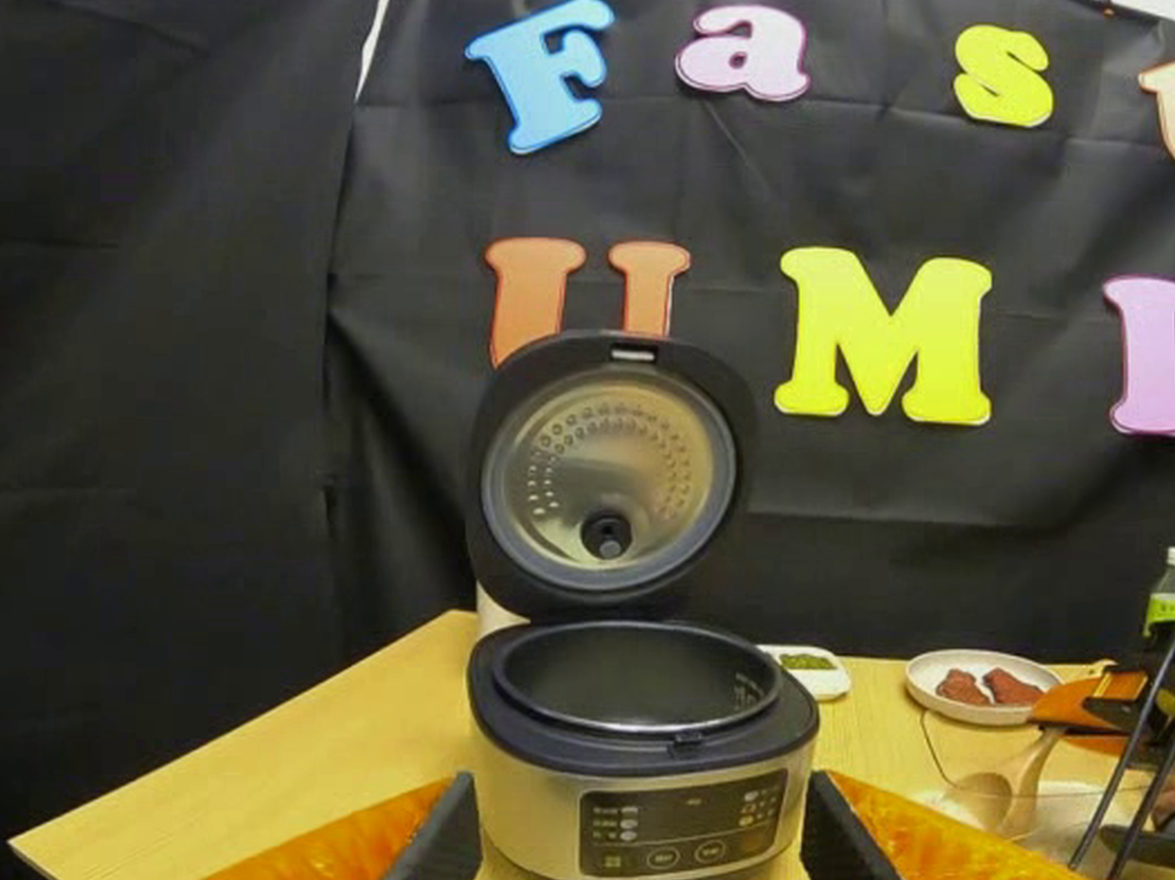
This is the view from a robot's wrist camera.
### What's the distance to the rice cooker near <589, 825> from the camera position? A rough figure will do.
About 35 cm.

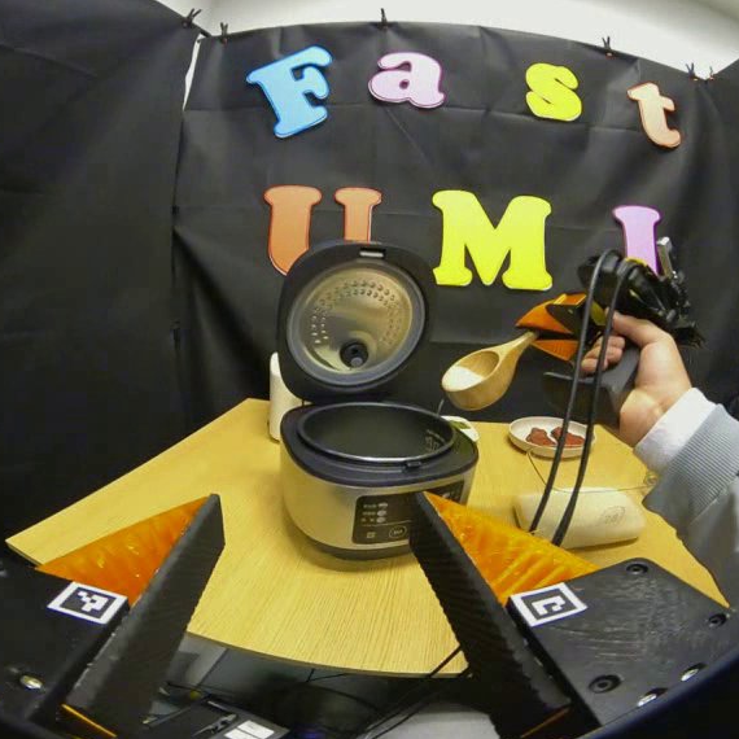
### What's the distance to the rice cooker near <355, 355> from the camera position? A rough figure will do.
About 56 cm.

